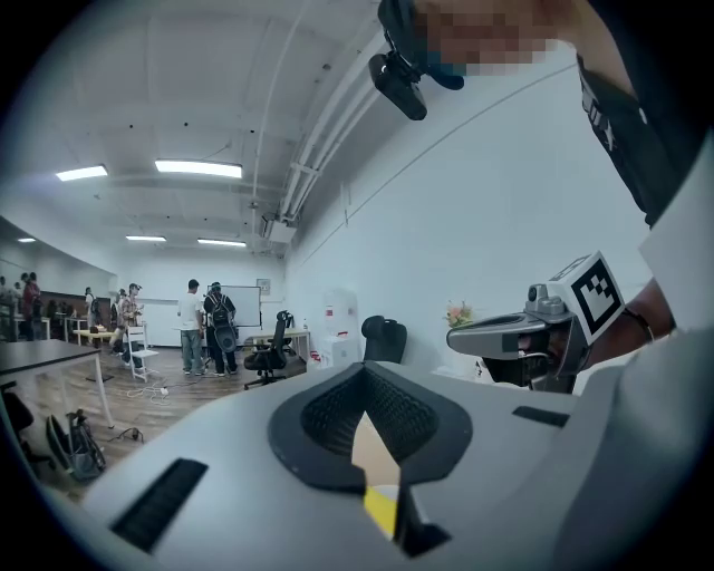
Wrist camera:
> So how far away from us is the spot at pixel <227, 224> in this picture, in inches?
117.1 inches
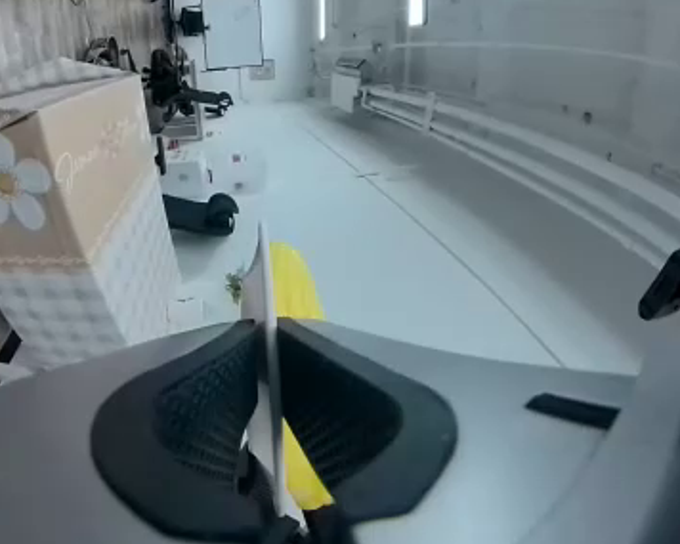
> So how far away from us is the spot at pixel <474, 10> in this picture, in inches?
73.6 inches
